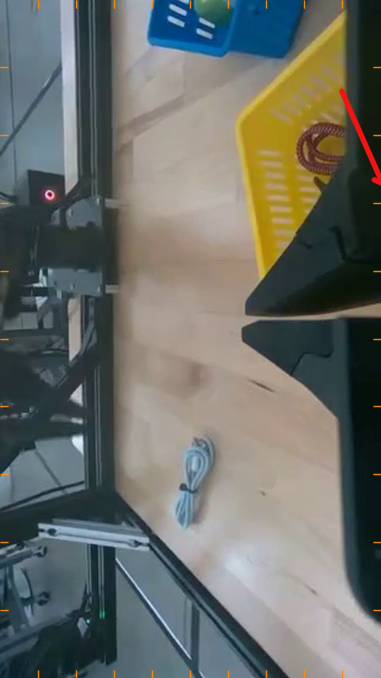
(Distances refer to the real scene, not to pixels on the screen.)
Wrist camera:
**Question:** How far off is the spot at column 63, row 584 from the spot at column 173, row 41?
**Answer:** They're about 3959 millimeters apart.

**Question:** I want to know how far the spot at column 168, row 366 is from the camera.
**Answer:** Somewhere near 428 millimeters.

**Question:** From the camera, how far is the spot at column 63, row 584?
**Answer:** Maybe 3341 millimeters.

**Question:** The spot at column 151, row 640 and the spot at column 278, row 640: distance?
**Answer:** About 2618 millimeters apart.

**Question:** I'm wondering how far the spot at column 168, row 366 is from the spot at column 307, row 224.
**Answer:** Close to 363 millimeters.

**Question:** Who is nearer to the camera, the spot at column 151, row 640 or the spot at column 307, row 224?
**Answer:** The spot at column 307, row 224.

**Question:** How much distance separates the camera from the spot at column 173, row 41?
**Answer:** I'd estimate 288 millimeters.

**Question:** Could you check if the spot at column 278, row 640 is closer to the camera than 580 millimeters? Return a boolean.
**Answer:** True

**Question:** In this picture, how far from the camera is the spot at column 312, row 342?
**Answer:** 67 millimeters.

